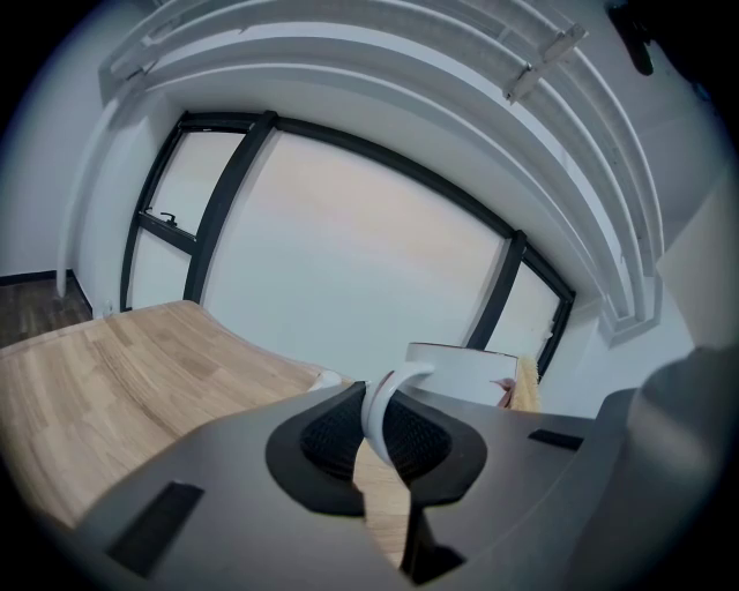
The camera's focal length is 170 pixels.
1. How far back from the lens is the point at (306, 236)?
(A) 137.7 centimetres (B) 226.7 centimetres (C) 83.7 centimetres
C
2. How far does the camera sit from the point at (315, 267)?
(A) 265.9 centimetres (B) 467.3 centimetres (C) 86.1 centimetres (D) 151.3 centimetres
C
3. The point at (306, 236) is how far from the point at (409, 200)?
(A) 57.8 centimetres (B) 121.1 centimetres
A
4. Say the depth of the point at (209, 248).
(A) 47.7 centimetres (B) 75.0 centimetres
B
5. What depth does the camera see the point at (409, 200) at?
(A) 85.8 centimetres (B) 165.1 centimetres
A
6. How far back from the lens is the point at (251, 211)?
(A) 79.0 centimetres (B) 331.5 centimetres (C) 161.8 centimetres
A
7. Could you estimate how far the point at (348, 329) is from the camera?
(A) 349.9 centimetres (B) 178.9 centimetres (C) 91.5 centimetres (D) 684.2 centimetres
C
